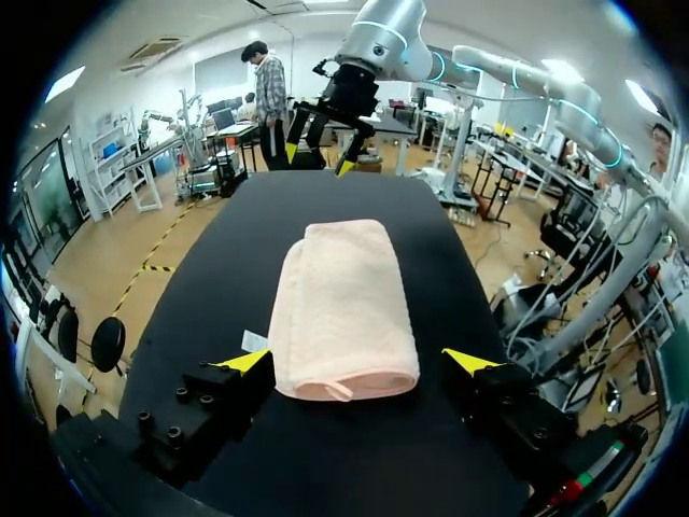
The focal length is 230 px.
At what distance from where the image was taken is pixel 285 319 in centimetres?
34.5

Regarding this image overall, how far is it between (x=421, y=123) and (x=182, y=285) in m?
4.232

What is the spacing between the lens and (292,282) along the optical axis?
0.404 m

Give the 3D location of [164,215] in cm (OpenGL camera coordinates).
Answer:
(-215.0, 57.8, -188.0)

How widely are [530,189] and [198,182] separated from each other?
505.5 cm

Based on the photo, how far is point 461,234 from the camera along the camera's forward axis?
6.004 ft

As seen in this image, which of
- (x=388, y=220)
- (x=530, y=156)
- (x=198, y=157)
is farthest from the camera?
(x=530, y=156)

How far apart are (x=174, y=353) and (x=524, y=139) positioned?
5.247m

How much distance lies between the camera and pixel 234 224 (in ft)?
1.730

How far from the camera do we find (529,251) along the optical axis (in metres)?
1.762

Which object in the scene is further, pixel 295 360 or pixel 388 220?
pixel 388 220

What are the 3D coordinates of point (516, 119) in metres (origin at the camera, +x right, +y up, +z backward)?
(3.289, 2.994, -2.992)

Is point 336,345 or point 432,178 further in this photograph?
point 432,178

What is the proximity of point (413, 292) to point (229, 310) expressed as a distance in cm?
33.2

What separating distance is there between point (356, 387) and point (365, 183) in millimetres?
642

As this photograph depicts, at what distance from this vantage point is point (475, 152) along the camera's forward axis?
3.803 m

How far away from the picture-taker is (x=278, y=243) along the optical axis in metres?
0.482

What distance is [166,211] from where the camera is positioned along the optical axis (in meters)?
1.944

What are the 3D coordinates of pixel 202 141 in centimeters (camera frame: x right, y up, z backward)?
(-183.7, 152.7, -202.0)

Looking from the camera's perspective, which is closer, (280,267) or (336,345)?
(336,345)

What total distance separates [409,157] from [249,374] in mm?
3622

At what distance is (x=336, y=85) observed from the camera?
249 mm

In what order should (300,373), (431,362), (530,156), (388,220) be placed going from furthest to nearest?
(530,156) → (388,220) → (431,362) → (300,373)
